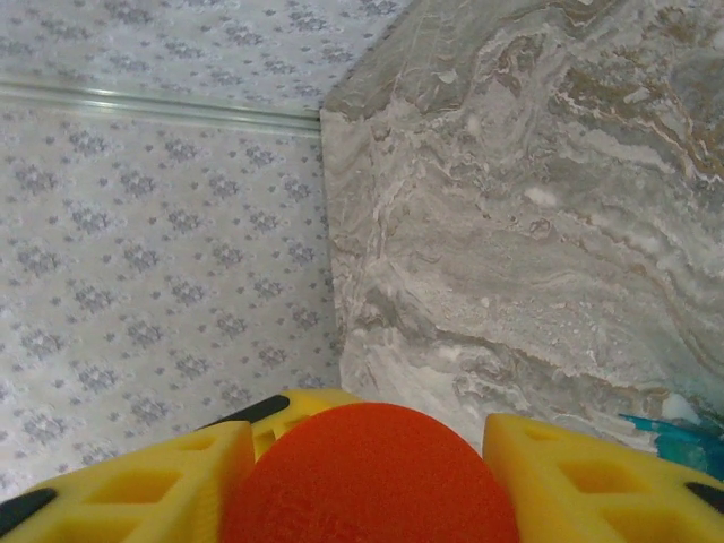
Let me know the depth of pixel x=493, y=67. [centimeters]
40.0 cm.

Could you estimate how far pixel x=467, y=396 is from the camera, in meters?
0.455 m.

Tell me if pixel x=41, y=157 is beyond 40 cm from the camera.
Yes.

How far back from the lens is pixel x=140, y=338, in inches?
26.2 in.

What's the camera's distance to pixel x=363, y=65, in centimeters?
61.5 cm.

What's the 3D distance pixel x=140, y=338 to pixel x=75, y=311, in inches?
3.8 in.

